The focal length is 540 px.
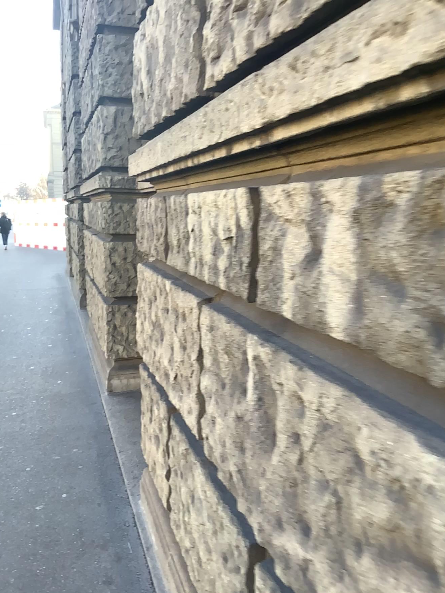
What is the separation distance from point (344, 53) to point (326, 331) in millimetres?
403

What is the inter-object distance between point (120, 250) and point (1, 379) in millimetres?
1678

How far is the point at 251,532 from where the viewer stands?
118 cm

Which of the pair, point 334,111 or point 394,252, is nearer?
point 394,252

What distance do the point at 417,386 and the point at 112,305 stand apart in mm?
3832

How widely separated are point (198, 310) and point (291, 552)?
0.72 metres

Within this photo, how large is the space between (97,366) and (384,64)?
4.64m

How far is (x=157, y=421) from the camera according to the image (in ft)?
7.24

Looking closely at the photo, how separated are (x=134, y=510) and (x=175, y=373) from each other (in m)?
1.23

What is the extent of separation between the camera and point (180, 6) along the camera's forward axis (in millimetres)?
1584

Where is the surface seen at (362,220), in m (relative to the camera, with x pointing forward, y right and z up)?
(0.73, 0.19, 0.10)

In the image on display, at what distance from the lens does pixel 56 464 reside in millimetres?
3212

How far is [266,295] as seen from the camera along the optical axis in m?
1.07

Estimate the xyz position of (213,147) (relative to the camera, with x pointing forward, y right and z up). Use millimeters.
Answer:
(1288, -22, 360)

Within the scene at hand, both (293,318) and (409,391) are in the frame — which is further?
(293,318)

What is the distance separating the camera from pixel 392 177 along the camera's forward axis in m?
0.66

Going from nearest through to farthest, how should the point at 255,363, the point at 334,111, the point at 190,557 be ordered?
the point at 334,111, the point at 255,363, the point at 190,557

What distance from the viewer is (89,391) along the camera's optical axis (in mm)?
4446

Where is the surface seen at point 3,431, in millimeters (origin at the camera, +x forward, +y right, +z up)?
(3692, -1505, -932)

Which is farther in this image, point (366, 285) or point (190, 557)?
point (190, 557)

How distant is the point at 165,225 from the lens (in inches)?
75.3

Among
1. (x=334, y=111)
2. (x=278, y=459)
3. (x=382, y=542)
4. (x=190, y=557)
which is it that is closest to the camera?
(x=382, y=542)

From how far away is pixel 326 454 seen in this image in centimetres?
84
